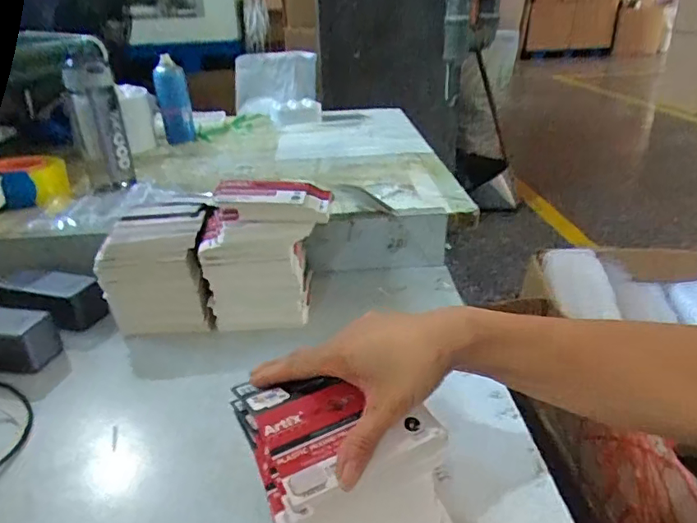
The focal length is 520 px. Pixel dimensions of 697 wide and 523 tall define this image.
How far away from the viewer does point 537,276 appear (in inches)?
45.80

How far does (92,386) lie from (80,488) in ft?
0.418

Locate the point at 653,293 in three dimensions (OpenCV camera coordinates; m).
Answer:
(0.667, 0.069, 1.147)

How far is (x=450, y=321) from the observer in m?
0.323

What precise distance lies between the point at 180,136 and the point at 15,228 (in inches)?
20.56

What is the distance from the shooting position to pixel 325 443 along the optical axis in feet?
1.082

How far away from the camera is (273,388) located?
37.8 centimetres

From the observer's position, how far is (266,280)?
0.605 meters

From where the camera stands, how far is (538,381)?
1.070 feet

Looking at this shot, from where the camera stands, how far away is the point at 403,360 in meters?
0.320

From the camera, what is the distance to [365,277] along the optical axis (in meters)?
0.726

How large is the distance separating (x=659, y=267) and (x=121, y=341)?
1091 mm

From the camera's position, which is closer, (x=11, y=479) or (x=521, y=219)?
(x=11, y=479)

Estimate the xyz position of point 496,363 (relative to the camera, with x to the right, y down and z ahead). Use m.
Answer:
(0.093, 0.063, 0.327)

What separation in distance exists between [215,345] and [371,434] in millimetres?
323

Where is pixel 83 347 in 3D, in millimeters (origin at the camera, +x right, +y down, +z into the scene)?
(-302, 98, 596)

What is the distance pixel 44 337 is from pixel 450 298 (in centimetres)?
48.7

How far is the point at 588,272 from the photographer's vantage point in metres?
1.146

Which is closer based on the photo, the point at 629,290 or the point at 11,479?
the point at 11,479

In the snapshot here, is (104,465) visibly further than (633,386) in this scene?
Yes

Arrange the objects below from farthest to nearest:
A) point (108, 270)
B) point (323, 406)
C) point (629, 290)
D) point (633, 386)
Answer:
1. point (629, 290)
2. point (108, 270)
3. point (323, 406)
4. point (633, 386)

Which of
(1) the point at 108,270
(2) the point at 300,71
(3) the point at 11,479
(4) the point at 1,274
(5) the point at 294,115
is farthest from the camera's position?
(2) the point at 300,71

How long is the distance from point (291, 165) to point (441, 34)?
1.506 m
